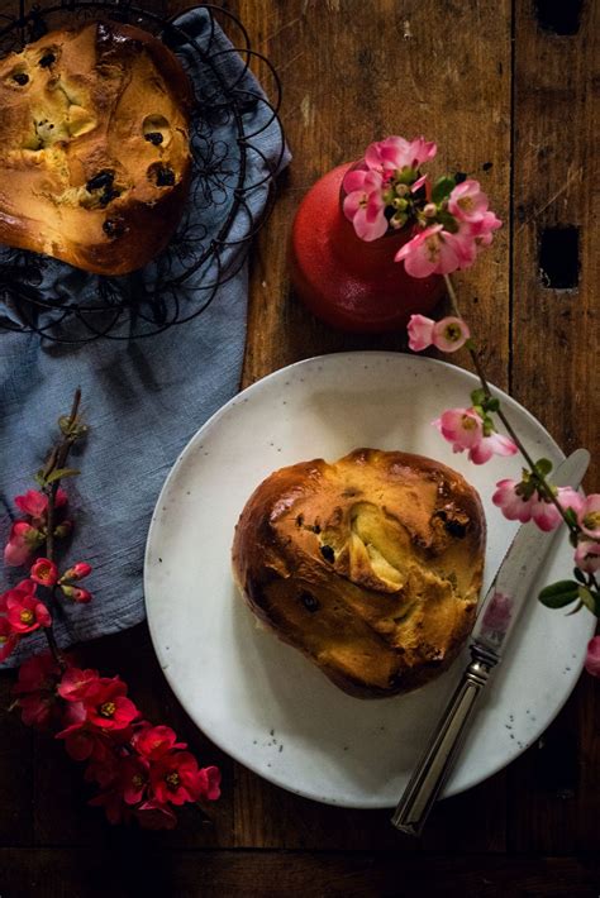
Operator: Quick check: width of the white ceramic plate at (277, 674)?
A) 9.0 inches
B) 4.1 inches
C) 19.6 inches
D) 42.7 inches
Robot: A
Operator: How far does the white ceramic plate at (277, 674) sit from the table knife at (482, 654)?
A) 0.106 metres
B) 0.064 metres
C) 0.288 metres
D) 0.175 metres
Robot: A
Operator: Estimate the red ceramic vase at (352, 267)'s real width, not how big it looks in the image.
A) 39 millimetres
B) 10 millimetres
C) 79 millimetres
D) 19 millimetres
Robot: C
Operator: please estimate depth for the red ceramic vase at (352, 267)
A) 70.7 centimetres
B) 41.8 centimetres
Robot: A
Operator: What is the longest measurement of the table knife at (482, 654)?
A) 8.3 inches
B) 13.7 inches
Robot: A
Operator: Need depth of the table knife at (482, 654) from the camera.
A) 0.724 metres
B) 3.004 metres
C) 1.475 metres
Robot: A
